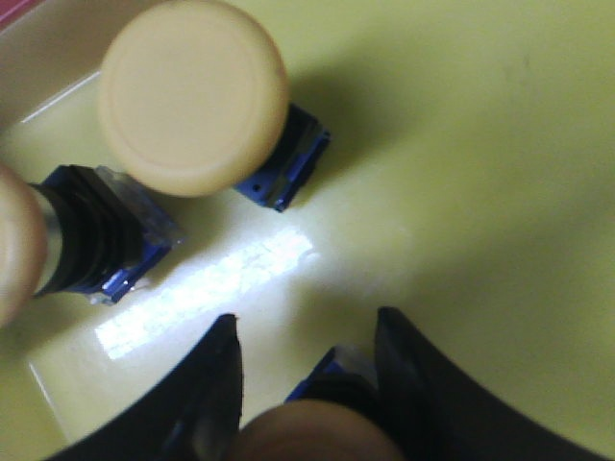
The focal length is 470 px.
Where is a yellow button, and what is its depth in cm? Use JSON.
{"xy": [193, 101], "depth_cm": 9.0}
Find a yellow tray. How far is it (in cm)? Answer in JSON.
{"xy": [455, 206], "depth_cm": 15.8}
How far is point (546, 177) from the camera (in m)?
0.15
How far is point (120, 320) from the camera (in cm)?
17.3
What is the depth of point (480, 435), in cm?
6.5
